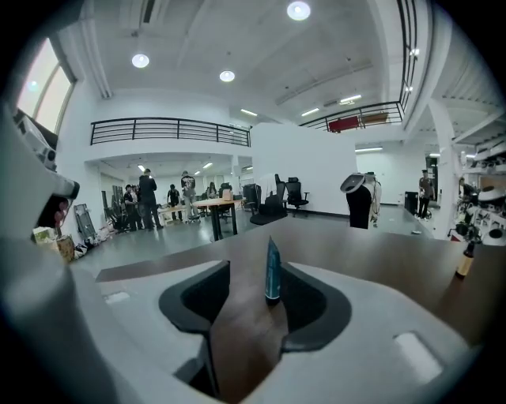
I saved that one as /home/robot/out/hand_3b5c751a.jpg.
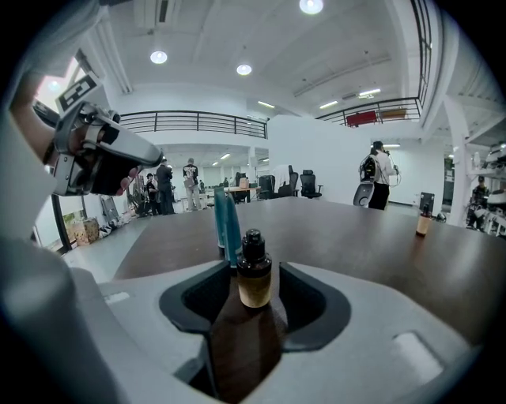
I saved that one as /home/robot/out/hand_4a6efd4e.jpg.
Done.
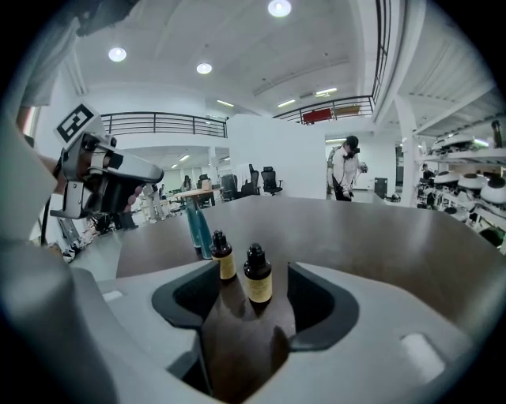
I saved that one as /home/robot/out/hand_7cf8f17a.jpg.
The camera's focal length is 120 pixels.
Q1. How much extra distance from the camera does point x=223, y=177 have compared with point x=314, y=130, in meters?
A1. Roughly 1.7 meters farther from the camera.

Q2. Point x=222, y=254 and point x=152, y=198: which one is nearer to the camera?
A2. It looks like point x=222, y=254 is nearer.

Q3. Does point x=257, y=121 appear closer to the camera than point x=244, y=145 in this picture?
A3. Yes.

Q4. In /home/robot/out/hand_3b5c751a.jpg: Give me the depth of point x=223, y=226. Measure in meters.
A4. It's 3.0 meters away.

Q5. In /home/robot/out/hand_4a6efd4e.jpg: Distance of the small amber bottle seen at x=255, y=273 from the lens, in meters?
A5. 0.1 meters from the camera.

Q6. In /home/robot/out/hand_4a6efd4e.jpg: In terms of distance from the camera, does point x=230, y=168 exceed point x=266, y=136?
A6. Yes.

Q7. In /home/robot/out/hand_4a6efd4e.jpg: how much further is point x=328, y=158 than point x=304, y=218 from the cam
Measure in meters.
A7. Roughly 2.7 meters.

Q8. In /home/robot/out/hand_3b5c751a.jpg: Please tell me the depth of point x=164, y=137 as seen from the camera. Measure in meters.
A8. Estimated at 3.0 meters.

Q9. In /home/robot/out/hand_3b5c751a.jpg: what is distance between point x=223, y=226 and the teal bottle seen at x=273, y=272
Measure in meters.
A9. They're about 3.0 meters apart.

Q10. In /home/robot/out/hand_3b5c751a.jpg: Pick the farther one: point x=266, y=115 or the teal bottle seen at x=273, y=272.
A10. I'd go with point x=266, y=115.

